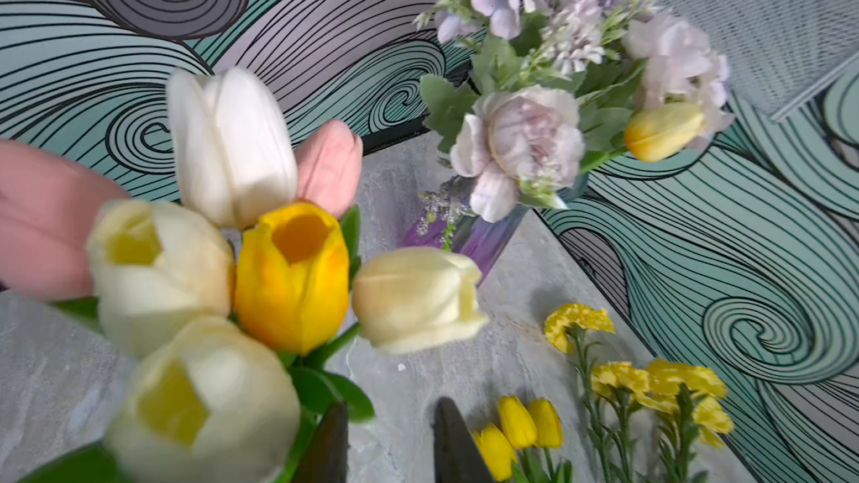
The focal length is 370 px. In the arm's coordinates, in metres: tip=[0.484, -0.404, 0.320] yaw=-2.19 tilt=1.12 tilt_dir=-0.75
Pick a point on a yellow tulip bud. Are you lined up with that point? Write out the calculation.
Yellow tulip bud: pixel (660, 130)
Spot straight below the gripper: (301, 471)
Offset right in the picture ≈ 0.189 m
Offset up in the picture ≈ 0.165 m
Picture right, in the arm's axes = (cos(yaw), sin(yaw)) = (cos(-2.19), sin(-2.19)) = (-0.580, -0.814)
Picture up, in the arm's axes = (-sin(yaw), cos(yaw)) = (0.814, -0.580)
Move = offset right · picture right + offset up · picture up = 0.189 · (-0.580, -0.814) + 0.165 · (0.814, -0.580) = (0.025, -0.250) m
New position = tip + move = (0.484, -0.404) + (0.025, -0.250) = (0.509, -0.654) m
Distance to move = √(0.025² + (-0.250)²) = 0.251 m
Lined up (within 0.02 m)? 0.251 ≥ 0.02, so no
